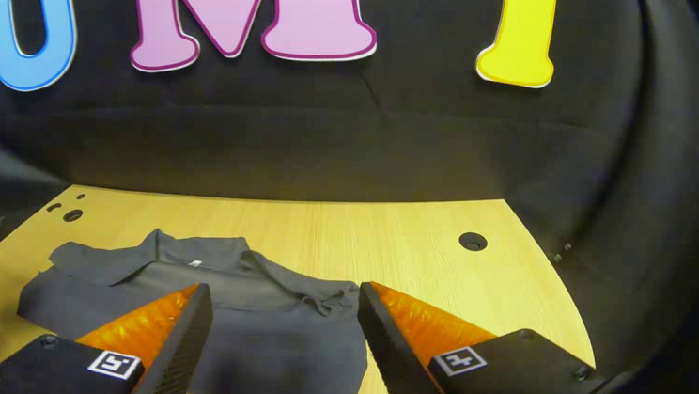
Question: Camera-wise, the point at (245,358) or the point at (67,168), which is closer?
Answer: the point at (245,358)

Question: The point at (337,310) to the point at (202,372), how far in inches?
Answer: 7.4 inches

Question: Can you tell me which is farther away, the point at (337,310) or the point at (202,372)?
Answer: the point at (337,310)

Question: Determine whether the point at (151,177) is located at a distance greater than 30 inches from the camera.
Answer: no

Question: In this picture, how far from the camera is the point at (71,118) in inches?
Answer: 14.8 inches

Question: The point at (347,145) — depth in inches?
Answer: 19.3 inches

Question: How distant is the point at (67,168) from the point at (151,177) in inches?
Answer: 10.4 inches

